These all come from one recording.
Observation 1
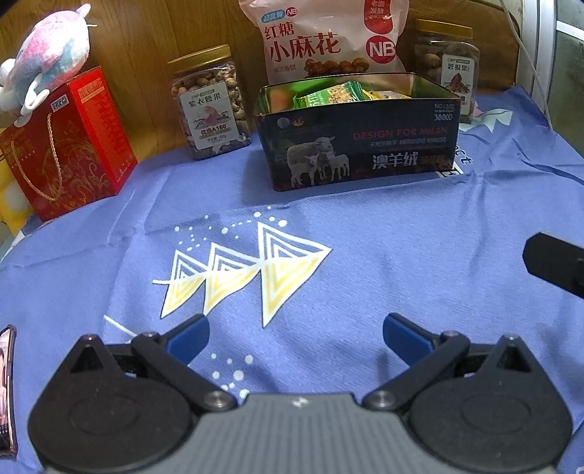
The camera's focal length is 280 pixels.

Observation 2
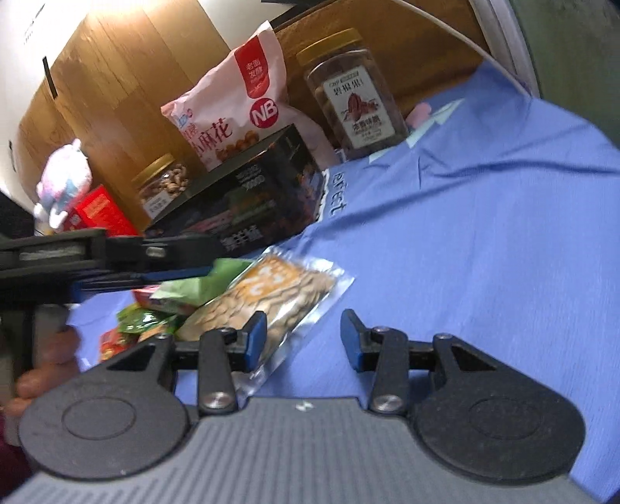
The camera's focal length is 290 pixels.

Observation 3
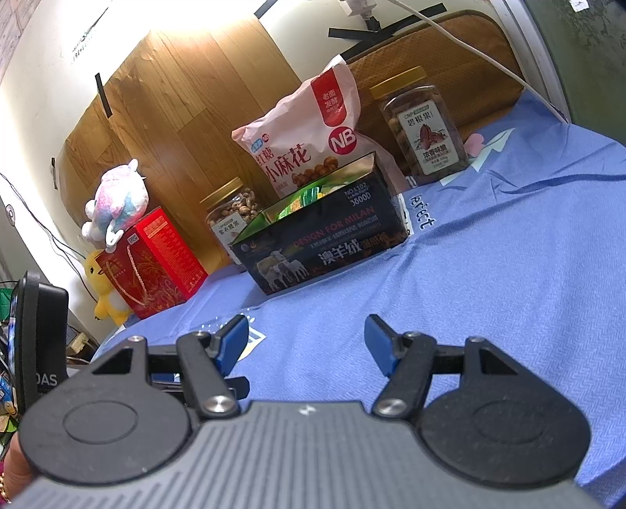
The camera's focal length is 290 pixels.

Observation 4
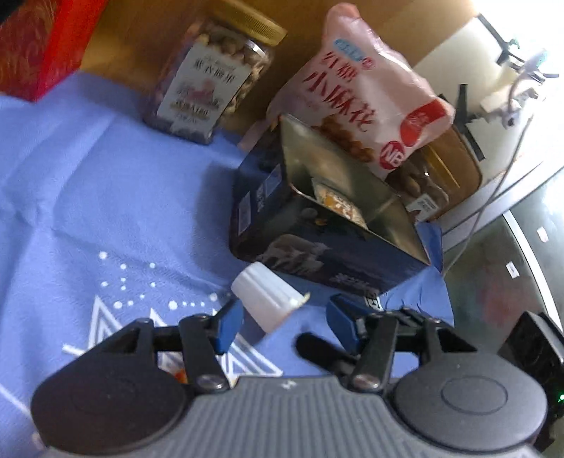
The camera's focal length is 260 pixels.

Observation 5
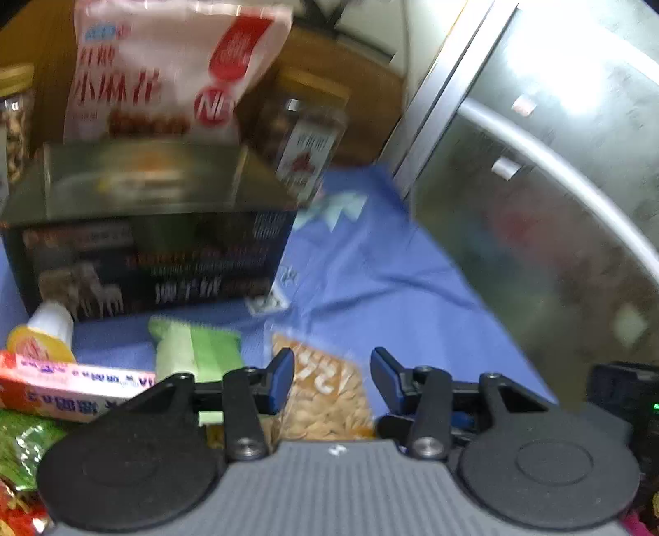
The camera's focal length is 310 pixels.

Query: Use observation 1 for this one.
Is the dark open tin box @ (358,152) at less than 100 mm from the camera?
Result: No.
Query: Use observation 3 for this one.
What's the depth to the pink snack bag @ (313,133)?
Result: 420 mm.
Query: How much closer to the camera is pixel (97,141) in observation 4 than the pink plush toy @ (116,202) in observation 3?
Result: 301 mm.
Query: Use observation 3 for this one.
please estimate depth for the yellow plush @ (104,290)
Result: 591 mm.
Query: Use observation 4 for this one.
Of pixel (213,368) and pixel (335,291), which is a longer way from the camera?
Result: Pixel (335,291).
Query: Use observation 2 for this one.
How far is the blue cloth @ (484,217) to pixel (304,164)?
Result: 202 mm.
